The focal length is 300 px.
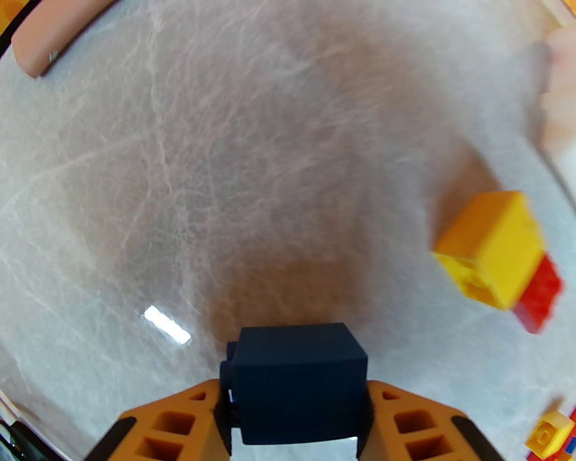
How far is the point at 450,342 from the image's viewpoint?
0.412ft

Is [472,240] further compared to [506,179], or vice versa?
[506,179]

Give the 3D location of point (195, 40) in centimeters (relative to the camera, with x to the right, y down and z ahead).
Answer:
(-4.1, -8.9, 10.6)

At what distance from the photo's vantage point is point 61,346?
109 mm

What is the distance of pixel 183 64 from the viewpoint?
0.349 ft

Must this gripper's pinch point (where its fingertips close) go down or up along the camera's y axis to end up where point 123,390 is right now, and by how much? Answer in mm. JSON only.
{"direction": "down", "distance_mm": 24}

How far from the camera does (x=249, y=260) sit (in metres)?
0.12

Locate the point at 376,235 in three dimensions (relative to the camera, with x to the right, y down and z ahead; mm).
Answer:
(36, -3, 118)

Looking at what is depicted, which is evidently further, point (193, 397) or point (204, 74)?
point (204, 74)

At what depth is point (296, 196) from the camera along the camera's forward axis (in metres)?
0.12

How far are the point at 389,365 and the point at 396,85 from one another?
0.13m

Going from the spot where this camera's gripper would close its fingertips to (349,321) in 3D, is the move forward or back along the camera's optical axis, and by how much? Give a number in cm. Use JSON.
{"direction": "forward", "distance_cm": 2.8}

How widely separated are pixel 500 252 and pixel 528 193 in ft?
0.24

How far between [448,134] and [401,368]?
111mm

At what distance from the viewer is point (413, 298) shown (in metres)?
0.12

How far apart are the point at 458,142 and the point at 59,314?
0.21 meters

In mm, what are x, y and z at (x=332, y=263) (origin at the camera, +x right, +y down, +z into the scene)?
(18, 8, 117)

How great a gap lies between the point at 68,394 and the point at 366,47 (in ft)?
0.76

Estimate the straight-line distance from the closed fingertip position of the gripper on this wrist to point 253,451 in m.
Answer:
0.07

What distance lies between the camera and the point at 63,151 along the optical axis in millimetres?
103

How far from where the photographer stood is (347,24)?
11.1cm

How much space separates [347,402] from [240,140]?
3.91 inches

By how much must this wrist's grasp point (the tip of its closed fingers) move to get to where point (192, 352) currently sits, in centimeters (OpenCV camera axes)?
(-3.4, 0.0, 2.3)

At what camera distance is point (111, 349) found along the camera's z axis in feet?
0.36

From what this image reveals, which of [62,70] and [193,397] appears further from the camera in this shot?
[62,70]
